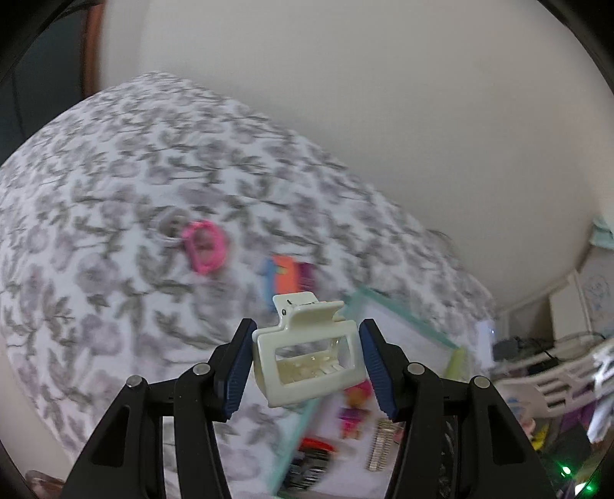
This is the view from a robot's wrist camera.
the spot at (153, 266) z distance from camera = 0.25 m.
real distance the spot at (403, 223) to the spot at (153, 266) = 0.46 m.
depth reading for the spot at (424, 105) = 0.34 m.
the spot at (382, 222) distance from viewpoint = 0.44 m.
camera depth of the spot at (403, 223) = 0.47 m.
